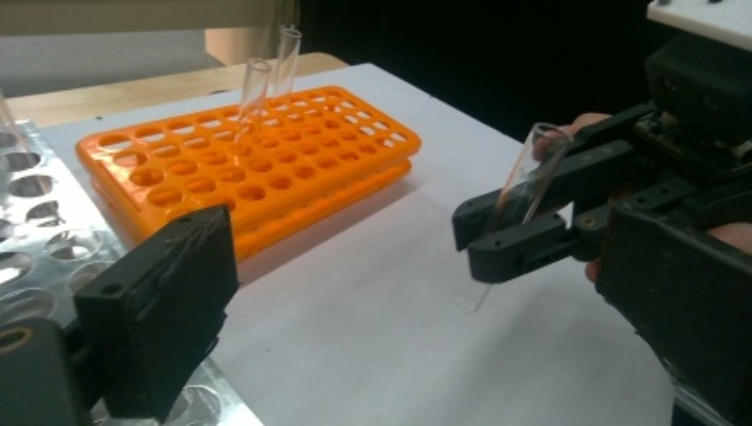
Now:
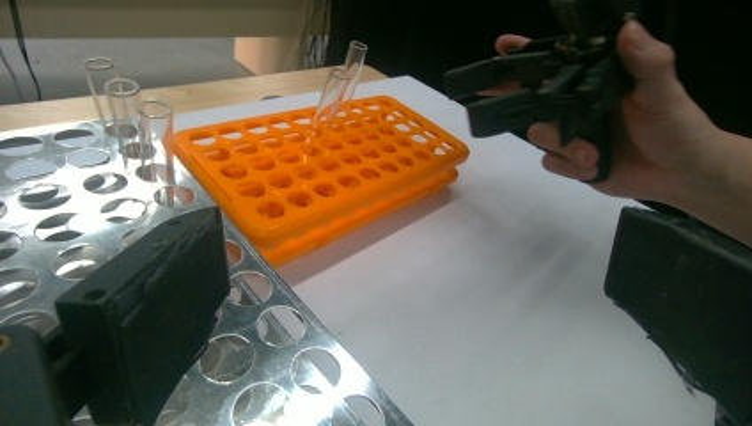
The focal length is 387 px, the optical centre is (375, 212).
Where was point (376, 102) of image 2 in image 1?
[323, 93]
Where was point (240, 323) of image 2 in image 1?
hidden
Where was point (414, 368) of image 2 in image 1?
[348, 383]
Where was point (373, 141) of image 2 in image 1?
[314, 135]
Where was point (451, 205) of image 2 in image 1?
[404, 199]
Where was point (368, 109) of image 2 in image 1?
[313, 101]
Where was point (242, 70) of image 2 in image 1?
[213, 62]
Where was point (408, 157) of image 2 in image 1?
[352, 151]
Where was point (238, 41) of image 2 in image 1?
[208, 33]
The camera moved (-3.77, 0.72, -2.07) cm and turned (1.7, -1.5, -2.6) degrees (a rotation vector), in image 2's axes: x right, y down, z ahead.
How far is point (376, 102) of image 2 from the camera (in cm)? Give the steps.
Same point in image 1: (323, 93)
Lens distortion: small
Without the rotation = (323, 93) rotated by (-1.7, 1.5, 2.6) degrees = (339, 104)
Disparity in x = 339 − 376 = -37 px
Pixels from centre = 339 − 375 = -36 px
Depth = (focal length × move right − pixels from centre × move ahead) ÷ disparity = (387 × (-3.77) − (-36) × (-2.07)) ÷ (-37) = (-1458.99 − 74.52) ÷ (-37) = -1533.51 ÷ (-37) = 41.4 cm
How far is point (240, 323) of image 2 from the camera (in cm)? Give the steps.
Same point in image 1: hidden, so can't triangulate
Depth by eye ≈ 15.0 cm
